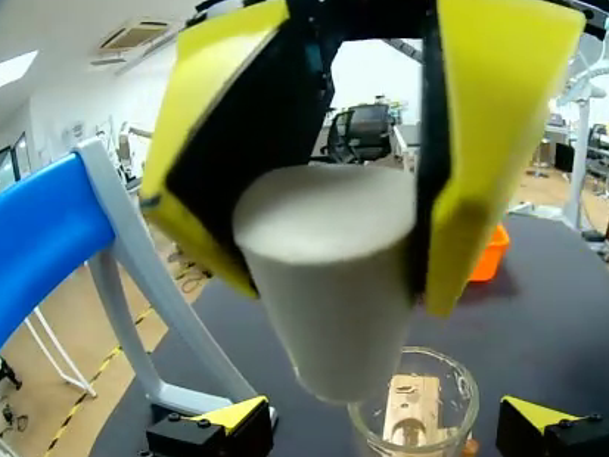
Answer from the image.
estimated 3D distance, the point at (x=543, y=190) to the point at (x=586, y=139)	153 centimeters
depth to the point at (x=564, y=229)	48 centimeters
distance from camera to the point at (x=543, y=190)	282 centimeters
